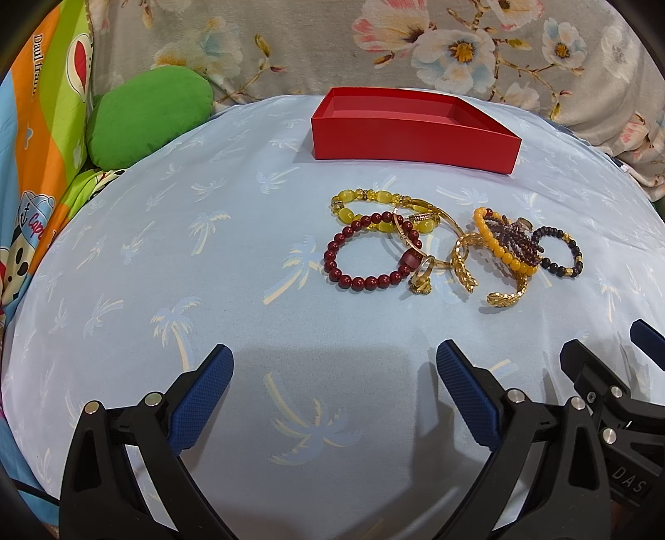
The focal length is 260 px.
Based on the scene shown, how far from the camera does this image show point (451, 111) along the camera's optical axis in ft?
1.253

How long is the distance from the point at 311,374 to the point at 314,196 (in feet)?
0.493

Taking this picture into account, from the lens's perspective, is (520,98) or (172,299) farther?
(520,98)

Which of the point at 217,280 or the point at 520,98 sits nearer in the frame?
the point at 217,280

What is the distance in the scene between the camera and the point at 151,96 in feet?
1.195

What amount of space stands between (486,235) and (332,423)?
15.0 cm

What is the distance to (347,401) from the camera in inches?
4.25

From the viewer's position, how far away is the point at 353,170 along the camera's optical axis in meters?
0.242

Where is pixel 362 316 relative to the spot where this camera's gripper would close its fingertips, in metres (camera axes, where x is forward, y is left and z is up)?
(0.008, -0.016, 0.009)

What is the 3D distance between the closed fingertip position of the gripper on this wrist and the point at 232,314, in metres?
0.062

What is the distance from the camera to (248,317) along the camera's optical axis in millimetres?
141

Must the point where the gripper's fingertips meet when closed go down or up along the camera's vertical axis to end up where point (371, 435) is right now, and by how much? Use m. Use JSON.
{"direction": "down", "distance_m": 0.039}

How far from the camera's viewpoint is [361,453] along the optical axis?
90 millimetres

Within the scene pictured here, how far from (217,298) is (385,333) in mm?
104

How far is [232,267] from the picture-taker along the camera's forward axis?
0.167 metres

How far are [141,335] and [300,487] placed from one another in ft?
0.445

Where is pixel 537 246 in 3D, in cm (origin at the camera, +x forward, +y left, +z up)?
(14.3, -15.0, 1.7)

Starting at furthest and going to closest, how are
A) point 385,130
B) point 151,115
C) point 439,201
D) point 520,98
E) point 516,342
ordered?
point 520,98, point 151,115, point 385,130, point 439,201, point 516,342

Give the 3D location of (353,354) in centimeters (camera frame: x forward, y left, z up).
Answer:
(12.4, -1.0, -4.3)

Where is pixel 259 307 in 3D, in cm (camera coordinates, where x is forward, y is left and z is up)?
(14.5, 4.3, -2.2)

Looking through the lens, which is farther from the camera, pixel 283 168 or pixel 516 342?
pixel 283 168

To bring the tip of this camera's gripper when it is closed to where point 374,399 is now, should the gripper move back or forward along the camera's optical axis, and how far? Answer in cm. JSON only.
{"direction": "back", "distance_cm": 2.3}

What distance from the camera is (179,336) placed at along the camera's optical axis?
132 mm

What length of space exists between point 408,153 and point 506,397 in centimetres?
24.8

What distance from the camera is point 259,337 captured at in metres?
0.132

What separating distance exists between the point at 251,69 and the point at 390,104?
0.378 metres

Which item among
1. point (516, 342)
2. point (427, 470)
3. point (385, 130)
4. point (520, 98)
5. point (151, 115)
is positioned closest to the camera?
point (427, 470)
